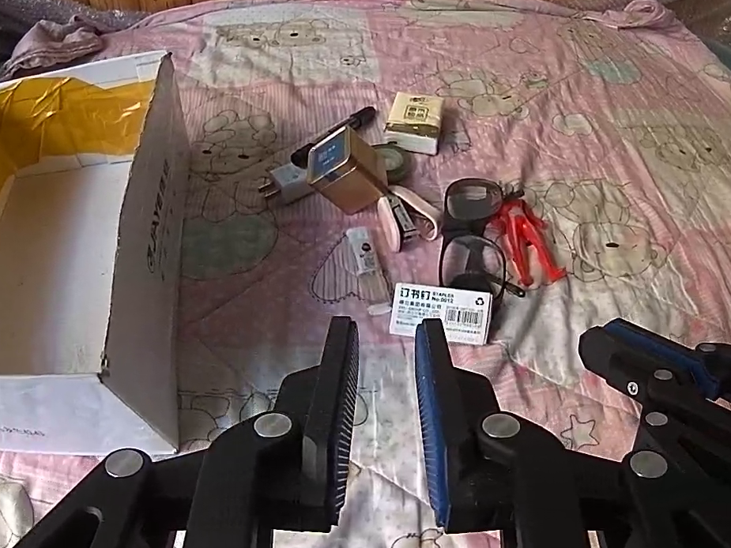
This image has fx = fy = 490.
1. If the camera image were flipped horizontally, on which side of the cream tissue pack would the white plug adapter appear, right or left?
right
2. To swap the white plug adapter and the cream tissue pack, which way should someone at the camera slide the cream tissue pack, right or left?
left
3. Looking at this photo directly, which side of the picture is the white cardboard box at pixel [13, 254] on, left or right?
left
